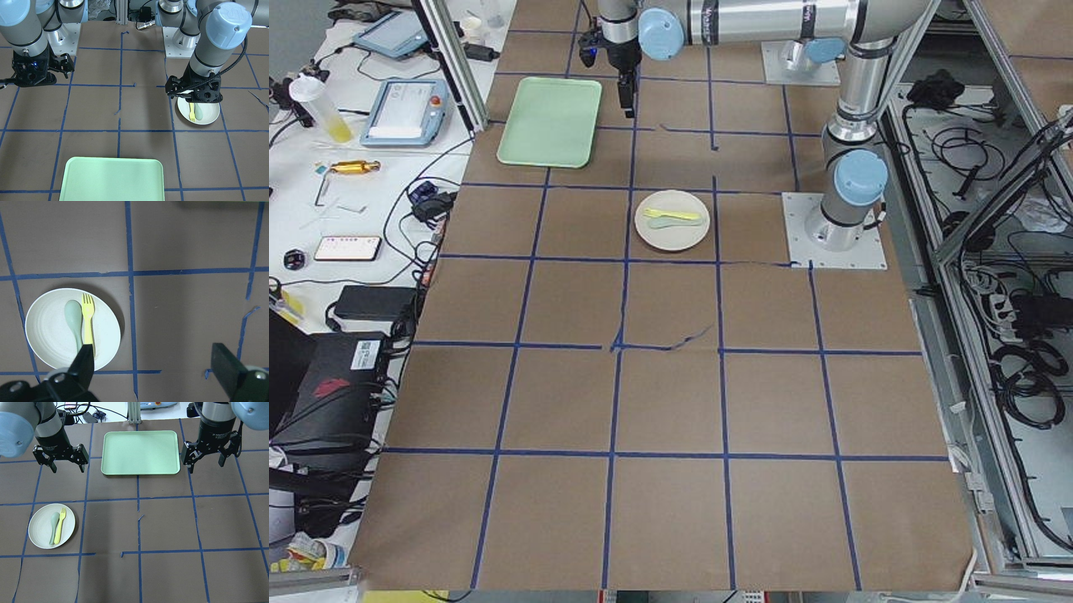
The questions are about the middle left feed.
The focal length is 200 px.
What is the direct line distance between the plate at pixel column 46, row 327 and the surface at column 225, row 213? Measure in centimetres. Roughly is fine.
43 centimetres
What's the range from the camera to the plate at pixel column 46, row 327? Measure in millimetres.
434 millimetres
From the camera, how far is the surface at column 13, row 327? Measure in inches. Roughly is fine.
17 inches
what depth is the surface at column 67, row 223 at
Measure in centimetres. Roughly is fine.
36 centimetres
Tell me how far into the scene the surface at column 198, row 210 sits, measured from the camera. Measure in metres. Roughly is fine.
0.35 metres
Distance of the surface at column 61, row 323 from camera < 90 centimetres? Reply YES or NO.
YES
